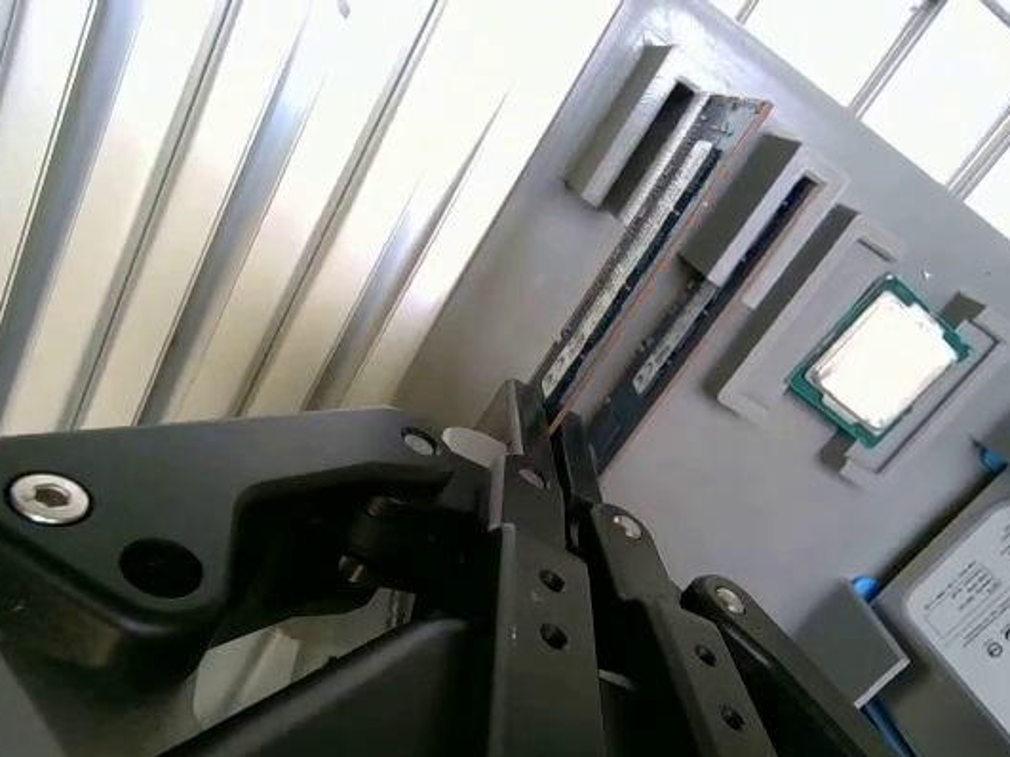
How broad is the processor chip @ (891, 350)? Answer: 0.036 metres.
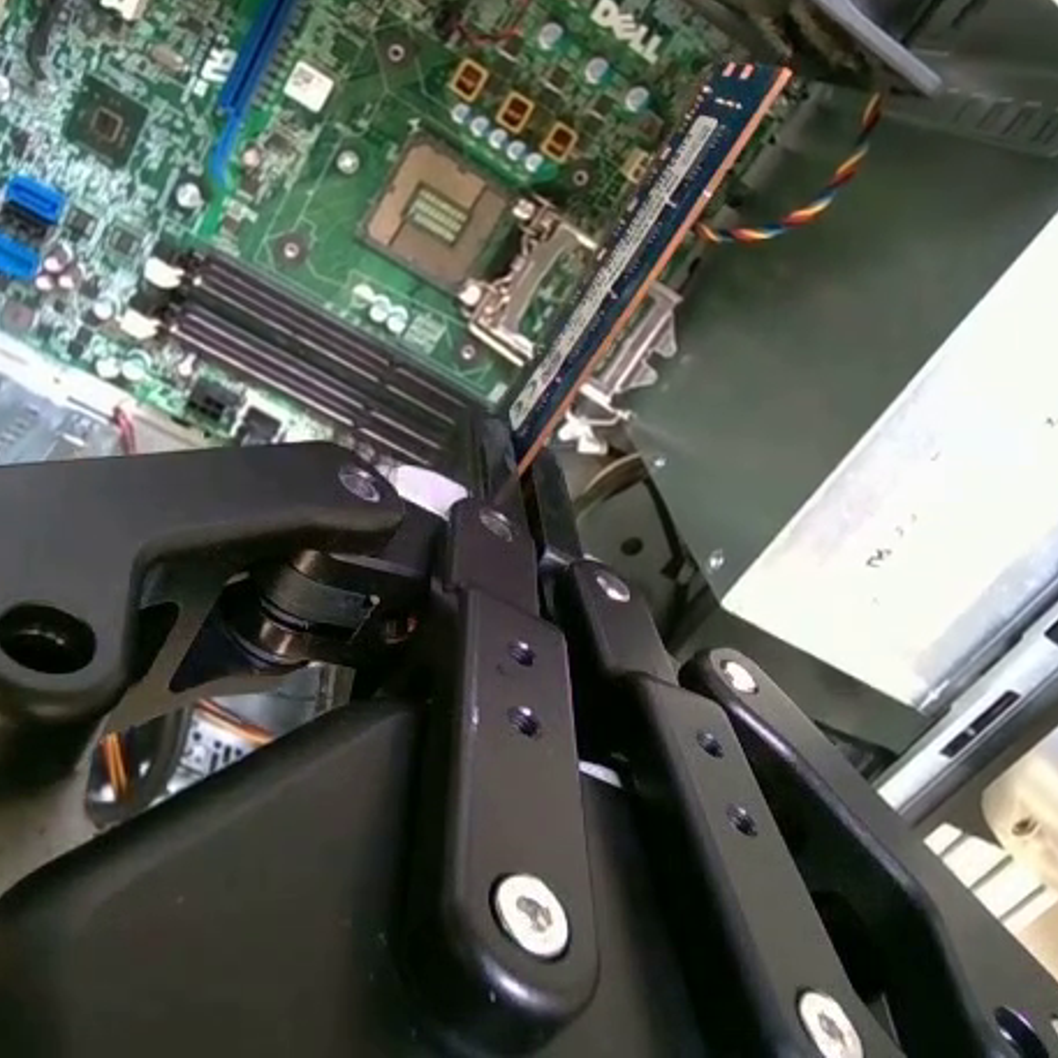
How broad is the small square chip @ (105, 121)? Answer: 0.022 metres.
